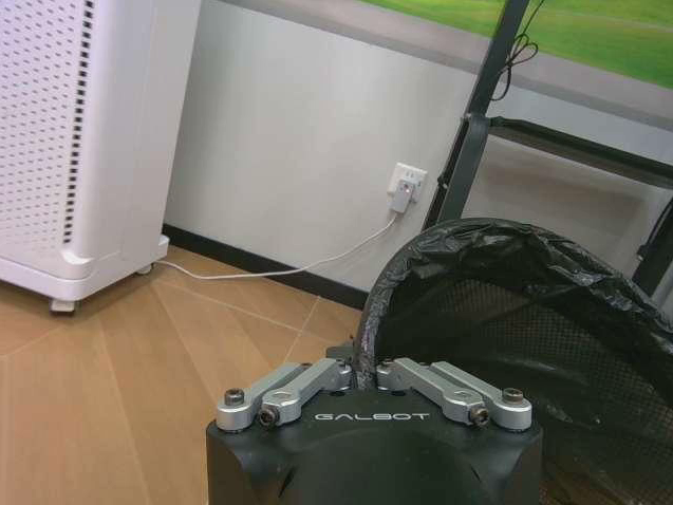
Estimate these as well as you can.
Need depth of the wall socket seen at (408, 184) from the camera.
Roughly 42.8 in from the viewpoint.
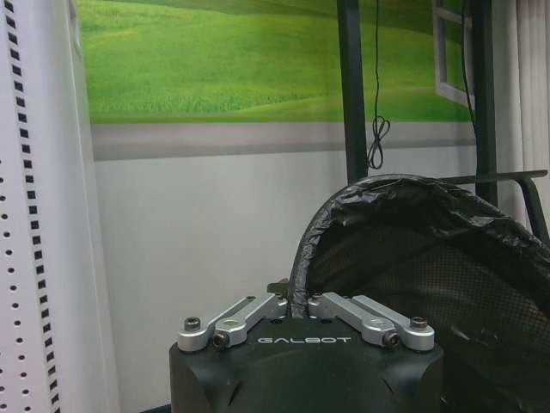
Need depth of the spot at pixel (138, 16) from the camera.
Roughly 31.8 in from the viewpoint.
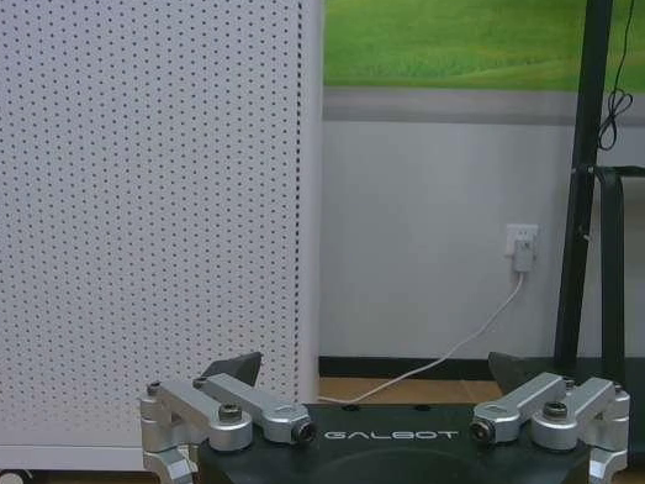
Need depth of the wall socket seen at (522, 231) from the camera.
Roughly 49.2 in from the viewpoint.
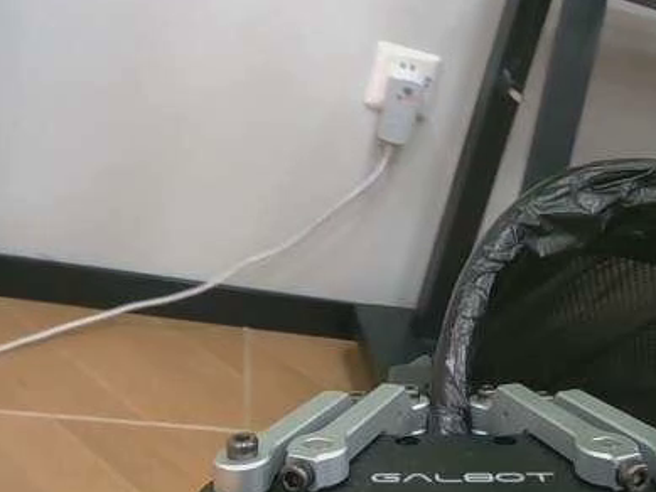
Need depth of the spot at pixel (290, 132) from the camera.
Roughly 34.9 in from the viewpoint.
